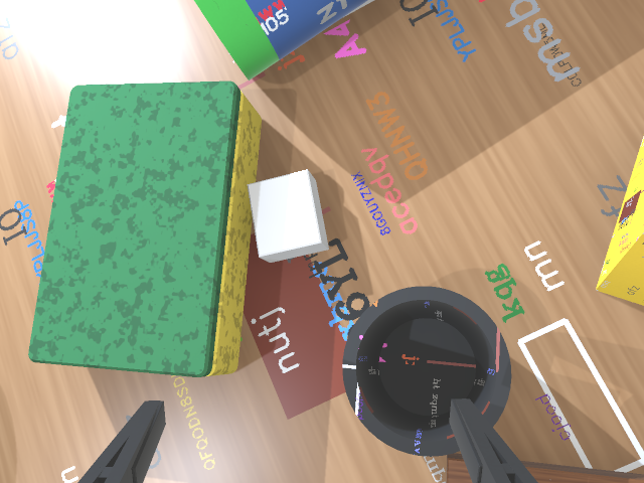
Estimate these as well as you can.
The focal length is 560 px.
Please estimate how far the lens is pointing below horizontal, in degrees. Roughly 74 deg.
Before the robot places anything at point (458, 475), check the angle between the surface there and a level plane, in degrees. Roughly 0 deg.
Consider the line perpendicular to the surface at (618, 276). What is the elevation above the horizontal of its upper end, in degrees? Roughly 20 deg.
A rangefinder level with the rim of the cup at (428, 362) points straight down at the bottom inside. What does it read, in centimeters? Roughly 3 centimeters.
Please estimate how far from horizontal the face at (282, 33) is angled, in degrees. Roughly 83 deg.
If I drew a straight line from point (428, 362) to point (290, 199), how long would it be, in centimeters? Roughly 8 centimeters.
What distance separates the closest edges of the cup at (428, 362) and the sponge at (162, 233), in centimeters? Roughly 5 centimeters.
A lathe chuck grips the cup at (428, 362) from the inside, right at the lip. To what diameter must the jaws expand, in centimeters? Roughly 4 centimeters.
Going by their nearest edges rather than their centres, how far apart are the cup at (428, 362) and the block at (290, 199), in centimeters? Roughly 3 centimeters.
